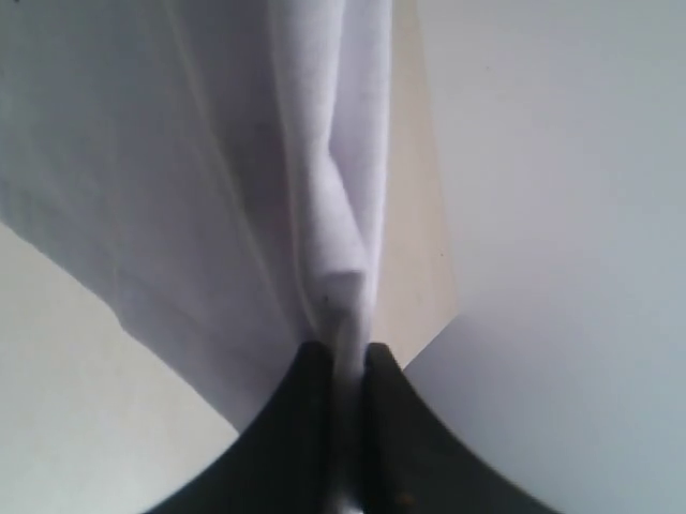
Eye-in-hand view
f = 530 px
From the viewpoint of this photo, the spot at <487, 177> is 63.5 centimetres away.
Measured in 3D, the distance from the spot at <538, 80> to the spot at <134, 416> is 48.6 centimetres.
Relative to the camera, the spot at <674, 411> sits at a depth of 60.8 centimetres.
